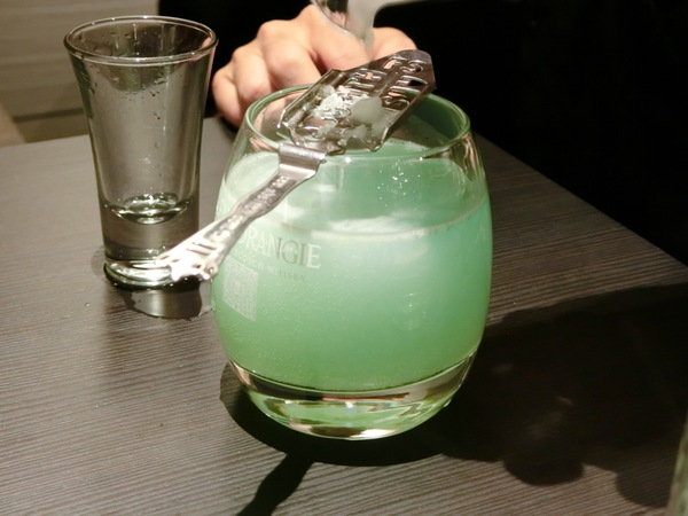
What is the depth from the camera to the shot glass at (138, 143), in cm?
44.8
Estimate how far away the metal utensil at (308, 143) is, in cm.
33.3
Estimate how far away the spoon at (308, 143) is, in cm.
33.3
